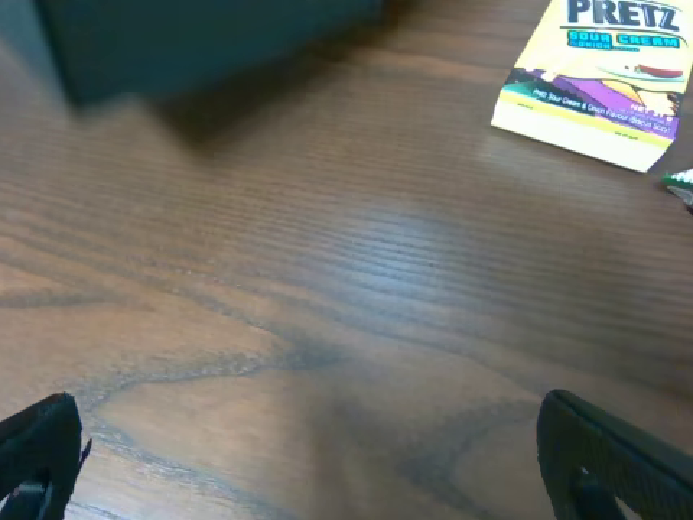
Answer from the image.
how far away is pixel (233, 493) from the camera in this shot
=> 6.5 inches
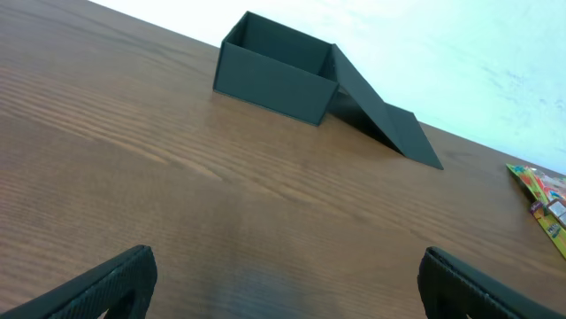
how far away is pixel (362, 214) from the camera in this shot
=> 14.0 inches
